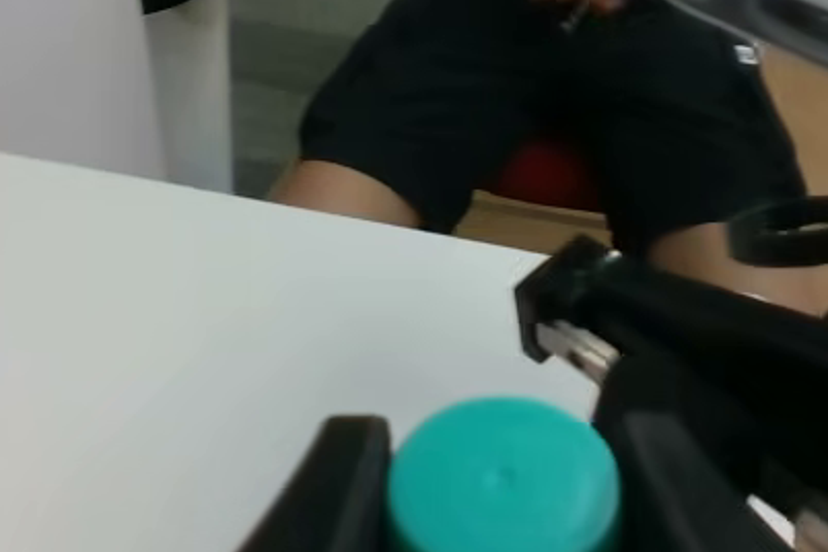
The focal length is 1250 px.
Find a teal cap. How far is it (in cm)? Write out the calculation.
Position in the image: (505, 495)
Opposite edges: (390, 532), (614, 532)
Span in pixels = 614 − 390 = 224 px
Actual span ≈ 1.8 cm
Depth = focal length × actual span ÷ span in pixels = 1250 × 1.8 ÷ 224 = 10.0 cm
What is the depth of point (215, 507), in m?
0.538
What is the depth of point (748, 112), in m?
1.062
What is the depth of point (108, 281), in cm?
66.0
